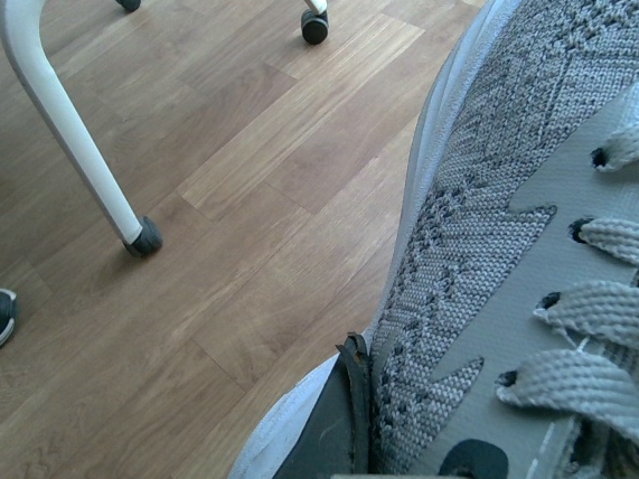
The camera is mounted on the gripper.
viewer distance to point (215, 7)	1027 millimetres.
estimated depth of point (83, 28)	1057 millimetres.
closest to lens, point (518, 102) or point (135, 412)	Point (518, 102).
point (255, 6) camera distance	1003 millimetres.
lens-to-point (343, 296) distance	611 millimetres.
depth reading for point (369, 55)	855 millimetres.
